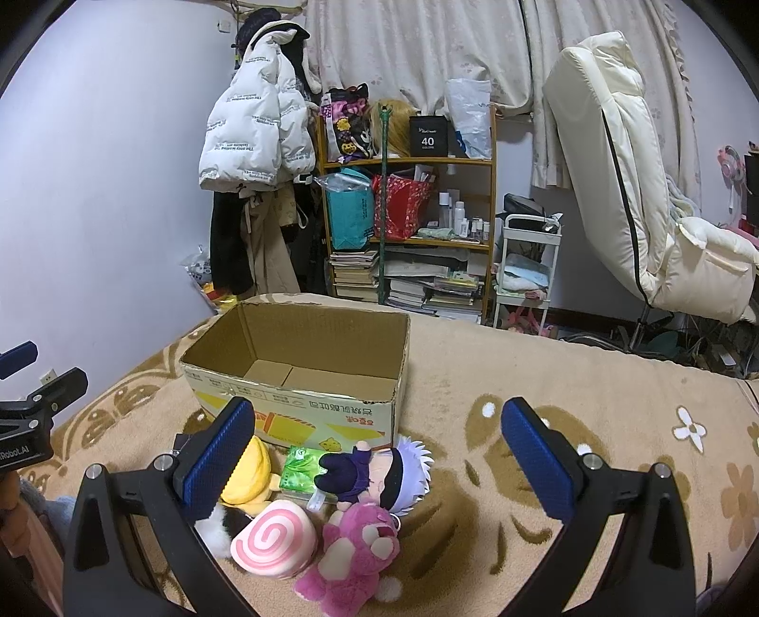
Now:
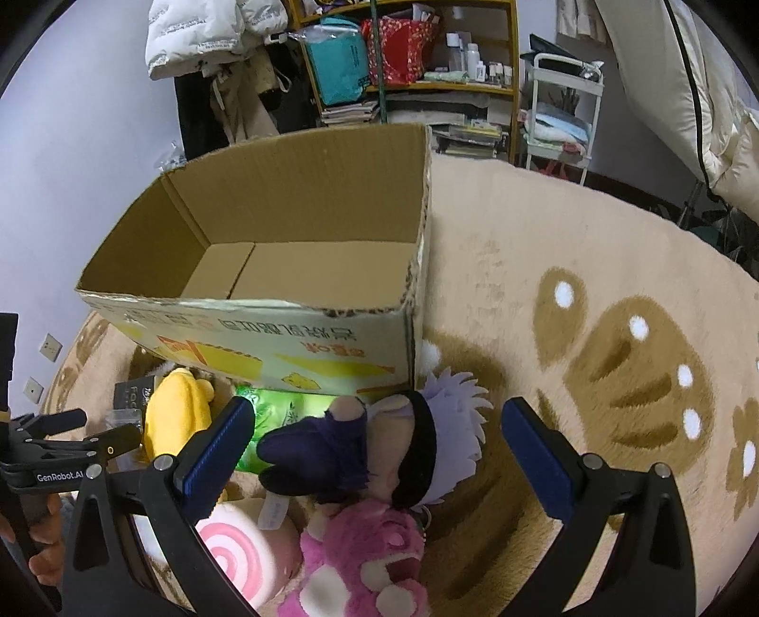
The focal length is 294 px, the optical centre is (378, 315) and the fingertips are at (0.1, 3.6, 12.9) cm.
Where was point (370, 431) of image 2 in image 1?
[371, 461]
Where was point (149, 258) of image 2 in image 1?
[222, 357]
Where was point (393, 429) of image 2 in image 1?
[382, 461]
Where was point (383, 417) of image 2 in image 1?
[377, 455]
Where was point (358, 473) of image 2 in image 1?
[365, 479]
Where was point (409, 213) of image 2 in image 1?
[394, 364]
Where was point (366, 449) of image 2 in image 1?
[369, 469]
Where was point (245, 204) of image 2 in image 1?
[293, 340]
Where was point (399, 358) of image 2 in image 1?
[387, 428]
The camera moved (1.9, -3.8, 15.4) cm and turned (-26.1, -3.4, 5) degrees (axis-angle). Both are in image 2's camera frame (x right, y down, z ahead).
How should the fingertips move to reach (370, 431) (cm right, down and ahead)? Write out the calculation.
Match in image 1: (371, 461)
Lens distortion: too large to triangulate
Depth: about 11.8 cm
Right of the camera: about -0.3 cm
Down from the camera: about 5.0 cm
From the fingertips = (right, down, depth) - fingertips = (-0.3, 5.0, 11.8) - (0.1, 3.6, 12.9) = (-0.4, 1.4, -1.1) cm
Would the fingertips close on that exact spot? yes
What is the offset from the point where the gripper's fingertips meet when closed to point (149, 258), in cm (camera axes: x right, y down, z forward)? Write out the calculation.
Match in image 1: (222, 357)
Lens distortion: too large to triangulate
Depth: about 20.5 cm
Right of the camera: about -21.0 cm
Down from the camera: about -5.2 cm
From the fingertips = (right, down, depth) - fingertips = (-21.0, -5.2, 20.5) - (0.1, 3.6, 12.9) = (-21.1, -8.8, 7.6) cm
Would the fingertips close on that exact spot? no
